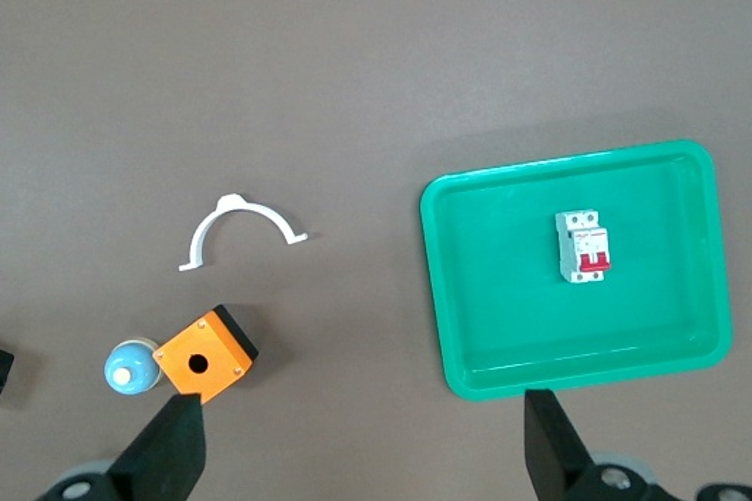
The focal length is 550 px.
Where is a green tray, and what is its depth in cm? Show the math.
Location: (519, 328)
Endpoints: (432, 292), (722, 249)
Apparent span = √((722 - 432)² + (292 - 249)²) = 293 px
Physical span ≈ 32.9 cm
Distance = focal length × physical span / apparent span = 550 × 32.9 / 293 = 61.8 cm
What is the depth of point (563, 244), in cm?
61.6
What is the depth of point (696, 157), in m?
0.600
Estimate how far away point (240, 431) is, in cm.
65.8
